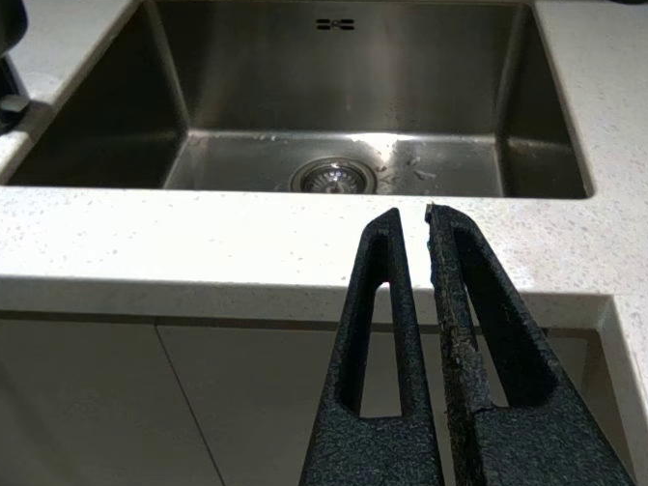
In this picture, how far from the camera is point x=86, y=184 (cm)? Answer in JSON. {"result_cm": 68.2}
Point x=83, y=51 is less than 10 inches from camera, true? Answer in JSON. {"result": false}
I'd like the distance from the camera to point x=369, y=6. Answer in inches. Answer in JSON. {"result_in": 30.9}
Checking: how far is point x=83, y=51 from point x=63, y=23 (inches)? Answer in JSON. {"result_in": 3.3}
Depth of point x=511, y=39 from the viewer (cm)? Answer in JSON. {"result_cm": 78.3}
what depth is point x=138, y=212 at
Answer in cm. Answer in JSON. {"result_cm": 50.2}
